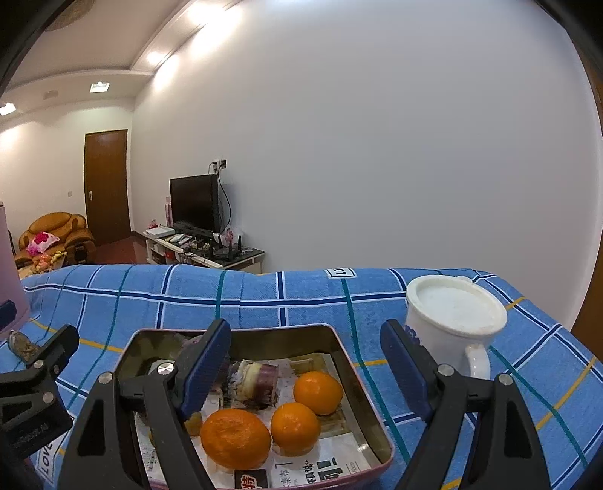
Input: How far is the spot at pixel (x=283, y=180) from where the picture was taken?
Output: 133.5 cm
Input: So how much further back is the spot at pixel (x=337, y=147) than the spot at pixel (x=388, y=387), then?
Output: 90.2 cm
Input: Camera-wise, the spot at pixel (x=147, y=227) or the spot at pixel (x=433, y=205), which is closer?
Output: the spot at pixel (x=433, y=205)
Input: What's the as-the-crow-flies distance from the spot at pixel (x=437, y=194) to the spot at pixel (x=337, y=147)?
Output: 55.0 cm
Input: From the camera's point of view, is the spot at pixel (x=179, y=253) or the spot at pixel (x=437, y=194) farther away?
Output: the spot at pixel (x=179, y=253)
